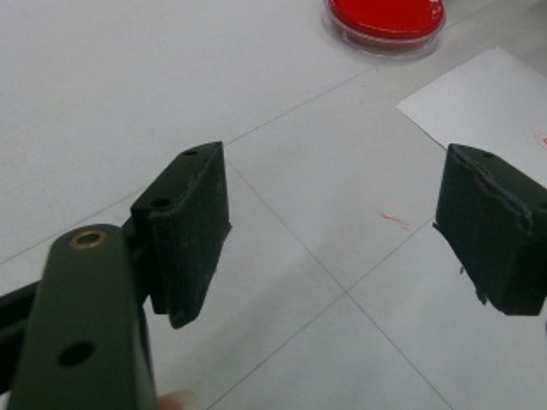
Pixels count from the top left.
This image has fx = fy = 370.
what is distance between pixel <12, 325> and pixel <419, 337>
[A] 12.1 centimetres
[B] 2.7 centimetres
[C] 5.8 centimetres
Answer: [A] 12.1 centimetres
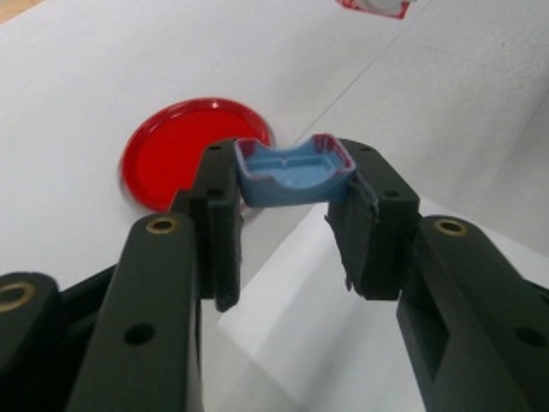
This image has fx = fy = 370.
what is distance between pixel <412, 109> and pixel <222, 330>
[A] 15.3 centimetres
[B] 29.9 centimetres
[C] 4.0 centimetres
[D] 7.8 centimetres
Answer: [A] 15.3 centimetres
